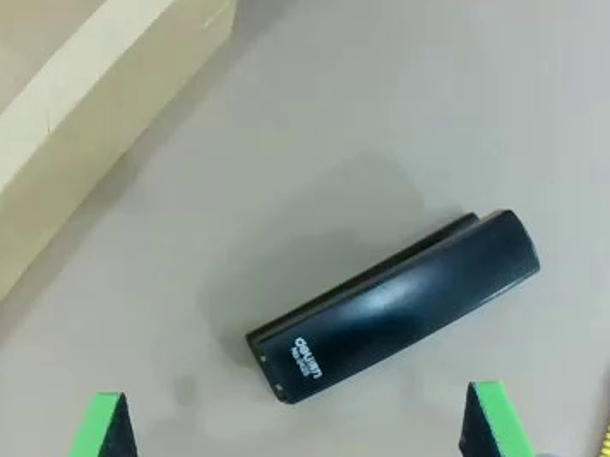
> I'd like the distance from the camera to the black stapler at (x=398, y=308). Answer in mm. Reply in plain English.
Estimated at 227 millimetres.
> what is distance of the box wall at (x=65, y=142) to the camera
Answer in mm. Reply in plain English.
It's 191 millimetres away.
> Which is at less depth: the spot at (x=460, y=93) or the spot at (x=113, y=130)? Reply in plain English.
The spot at (x=113, y=130) is the nearer one.
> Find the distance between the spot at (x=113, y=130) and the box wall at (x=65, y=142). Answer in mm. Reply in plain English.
It comes to 38 millimetres.
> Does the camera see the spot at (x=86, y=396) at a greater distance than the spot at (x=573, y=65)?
No.
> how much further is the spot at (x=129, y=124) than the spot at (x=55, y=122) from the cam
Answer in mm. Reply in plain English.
Looks like 64 millimetres.
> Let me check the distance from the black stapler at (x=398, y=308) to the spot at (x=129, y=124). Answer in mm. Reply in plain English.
roughly 126 millimetres
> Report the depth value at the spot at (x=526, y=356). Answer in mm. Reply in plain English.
The spot at (x=526, y=356) sits about 279 millimetres away.
